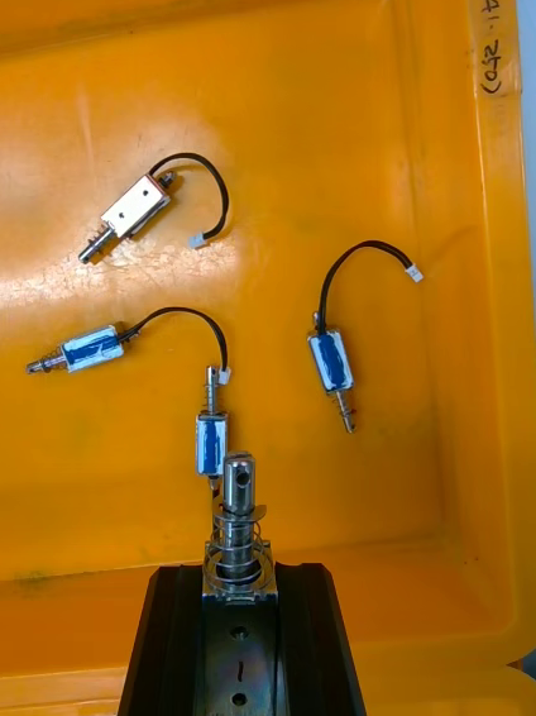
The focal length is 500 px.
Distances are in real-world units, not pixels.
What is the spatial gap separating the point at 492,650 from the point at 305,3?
287 millimetres

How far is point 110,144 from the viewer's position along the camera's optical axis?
0.23 meters

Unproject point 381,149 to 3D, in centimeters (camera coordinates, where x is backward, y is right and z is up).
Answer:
(-23.1, 5.3, 9.7)

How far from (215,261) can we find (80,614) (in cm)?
18.6

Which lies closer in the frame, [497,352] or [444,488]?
[497,352]

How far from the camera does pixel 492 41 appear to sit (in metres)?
0.16

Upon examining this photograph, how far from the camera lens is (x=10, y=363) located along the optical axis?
0.25 m

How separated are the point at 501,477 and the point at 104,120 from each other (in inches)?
9.16

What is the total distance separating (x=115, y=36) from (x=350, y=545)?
278 mm

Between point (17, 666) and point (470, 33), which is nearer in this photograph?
point (470, 33)

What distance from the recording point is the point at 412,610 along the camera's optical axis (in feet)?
0.71

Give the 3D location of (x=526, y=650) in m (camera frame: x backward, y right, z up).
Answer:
(-0.201, 0.101, -0.115)

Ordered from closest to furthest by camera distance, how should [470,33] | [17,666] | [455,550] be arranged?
[470,33]
[17,666]
[455,550]

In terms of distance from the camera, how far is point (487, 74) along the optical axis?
0.17 meters

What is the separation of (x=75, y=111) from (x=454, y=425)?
9.15 inches

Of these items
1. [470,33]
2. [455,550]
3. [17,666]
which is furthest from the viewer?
[455,550]

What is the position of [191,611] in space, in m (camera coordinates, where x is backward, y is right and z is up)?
(-0.088, -0.014, -0.045)

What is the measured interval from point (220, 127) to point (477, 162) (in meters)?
0.12

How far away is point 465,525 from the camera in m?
0.24

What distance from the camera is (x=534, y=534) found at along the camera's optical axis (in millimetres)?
193

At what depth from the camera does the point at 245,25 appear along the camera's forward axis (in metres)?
0.22

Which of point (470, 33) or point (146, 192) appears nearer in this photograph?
point (470, 33)

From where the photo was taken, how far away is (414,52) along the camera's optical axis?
21.1cm
